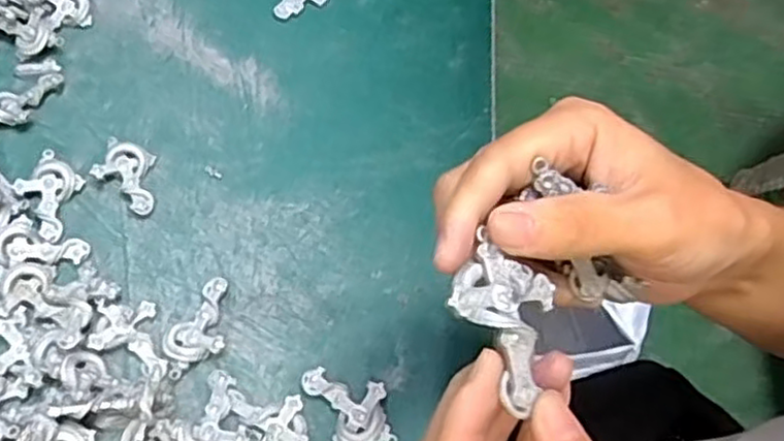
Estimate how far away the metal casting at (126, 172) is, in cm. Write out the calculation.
Endpoints: (91, 167), (153, 210)
Real size ≈ 4.1 cm
Apparent size = √((153 − 91)² + (210 − 167)²) = 75 px
Focal length ≈ 730 px
Depth = focal length × real size ÷ apparent size = 730 × 4.1 ÷ 75 = 39.9 cm
